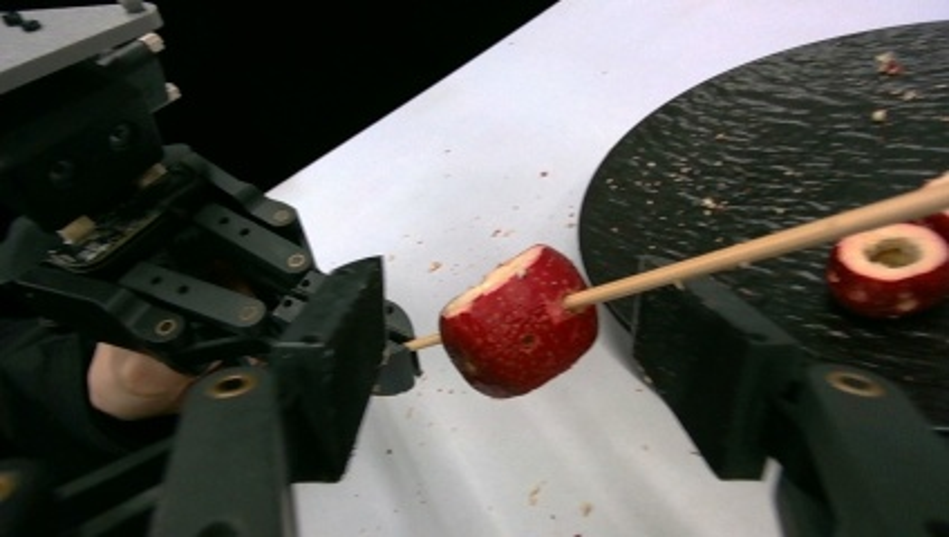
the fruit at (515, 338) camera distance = 0.085 m
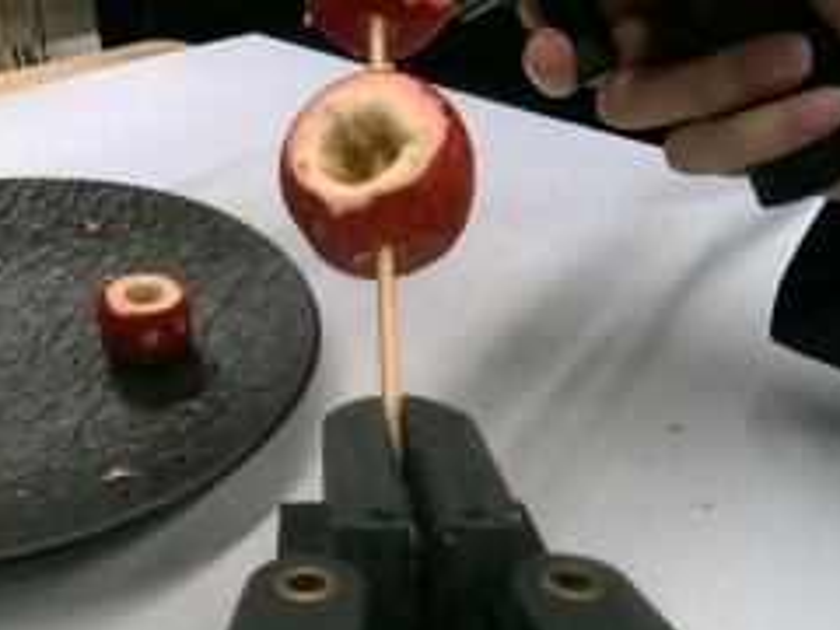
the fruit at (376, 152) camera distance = 0.110 m
